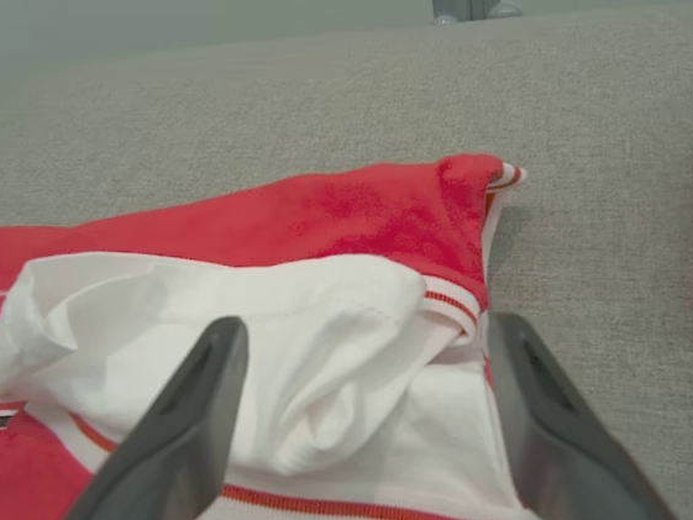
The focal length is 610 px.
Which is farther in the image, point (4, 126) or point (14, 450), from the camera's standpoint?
point (4, 126)

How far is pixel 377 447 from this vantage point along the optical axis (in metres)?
0.15

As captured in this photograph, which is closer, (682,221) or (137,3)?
(682,221)

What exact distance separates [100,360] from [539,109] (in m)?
0.20

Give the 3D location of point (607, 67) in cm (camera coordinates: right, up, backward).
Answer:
(12.0, 8.8, -28.3)

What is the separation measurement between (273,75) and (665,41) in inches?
7.92

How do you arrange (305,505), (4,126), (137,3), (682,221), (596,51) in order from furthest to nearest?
(137,3) → (4,126) → (596,51) → (682,221) → (305,505)

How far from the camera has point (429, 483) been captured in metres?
0.15

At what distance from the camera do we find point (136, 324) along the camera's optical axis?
0.18m

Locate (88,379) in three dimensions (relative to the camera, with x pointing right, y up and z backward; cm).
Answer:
(-7.4, -3.4, -17.4)

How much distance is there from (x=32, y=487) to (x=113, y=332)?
55 millimetres

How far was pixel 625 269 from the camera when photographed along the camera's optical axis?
19.8cm

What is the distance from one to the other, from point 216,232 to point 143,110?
0.17 m

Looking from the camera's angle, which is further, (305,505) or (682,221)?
(682,221)

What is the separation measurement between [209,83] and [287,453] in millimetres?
276

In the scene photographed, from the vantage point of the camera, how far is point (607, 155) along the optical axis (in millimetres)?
238

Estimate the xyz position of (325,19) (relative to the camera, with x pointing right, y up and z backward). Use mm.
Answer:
(-20, 238, -612)

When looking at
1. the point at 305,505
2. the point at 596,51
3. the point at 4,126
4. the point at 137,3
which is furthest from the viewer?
the point at 137,3

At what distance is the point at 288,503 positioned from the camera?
158mm

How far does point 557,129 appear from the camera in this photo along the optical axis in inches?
10.05

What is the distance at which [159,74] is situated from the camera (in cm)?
39.0

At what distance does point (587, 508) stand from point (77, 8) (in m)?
0.74

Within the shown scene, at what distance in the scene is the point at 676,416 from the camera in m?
0.16
